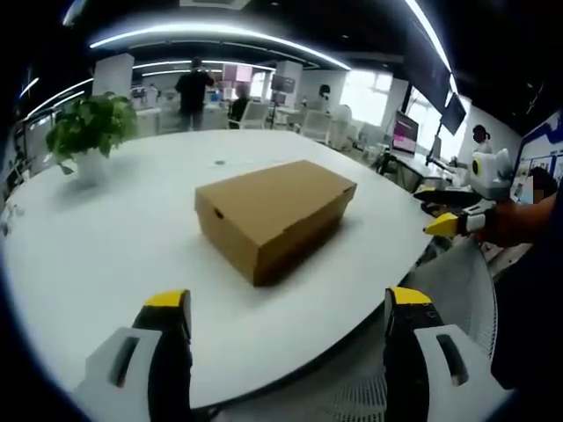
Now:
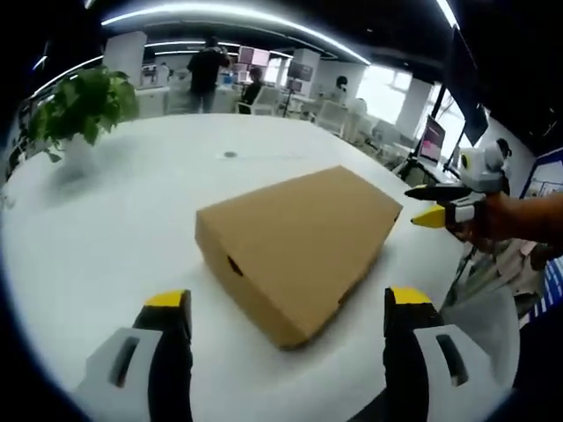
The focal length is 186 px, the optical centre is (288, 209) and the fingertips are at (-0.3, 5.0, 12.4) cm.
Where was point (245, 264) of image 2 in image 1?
[230, 213]
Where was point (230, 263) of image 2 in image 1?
[217, 214]
